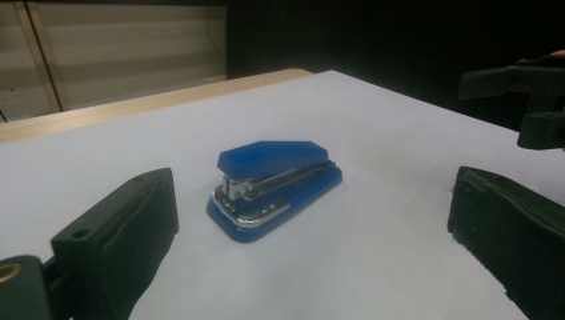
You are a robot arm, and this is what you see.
will need to grip the blue stapler at x=281, y=174, how wide is it
[inches] Answer: 3 inches.
What is the real-world size of the blue stapler at x=281, y=174 at its longest (inches)? Answer: 5 inches.
Estimate the distance from the camera to the blue stapler at x=281, y=174. [inches] Answer: 10 inches.
